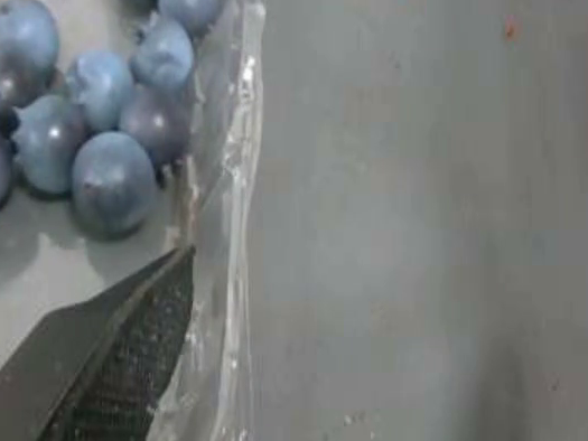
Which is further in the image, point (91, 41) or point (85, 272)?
point (91, 41)

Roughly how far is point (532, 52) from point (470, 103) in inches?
1.95

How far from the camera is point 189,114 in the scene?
0.624 ft

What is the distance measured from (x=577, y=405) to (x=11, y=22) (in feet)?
0.62

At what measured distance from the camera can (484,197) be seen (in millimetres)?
188

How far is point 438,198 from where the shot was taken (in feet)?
0.61

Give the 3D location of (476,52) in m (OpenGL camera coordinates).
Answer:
(0.080, 0.056, -0.233)

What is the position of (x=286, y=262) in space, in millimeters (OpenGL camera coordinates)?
(-2, -9, -165)

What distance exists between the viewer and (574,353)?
158 millimetres

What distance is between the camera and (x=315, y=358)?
14.9 centimetres

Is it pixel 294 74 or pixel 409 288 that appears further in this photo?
pixel 294 74

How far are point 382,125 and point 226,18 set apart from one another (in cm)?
7.0

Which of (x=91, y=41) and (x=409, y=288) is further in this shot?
(x=91, y=41)

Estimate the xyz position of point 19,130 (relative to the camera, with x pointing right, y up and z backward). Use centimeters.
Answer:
(-7.6, 1.9, -16.6)

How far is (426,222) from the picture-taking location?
179 millimetres

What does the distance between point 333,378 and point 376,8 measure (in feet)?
0.47

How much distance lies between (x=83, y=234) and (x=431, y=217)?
106 mm

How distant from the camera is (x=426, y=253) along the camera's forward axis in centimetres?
17.2

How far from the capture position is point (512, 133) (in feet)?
0.68

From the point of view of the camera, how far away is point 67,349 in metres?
0.09
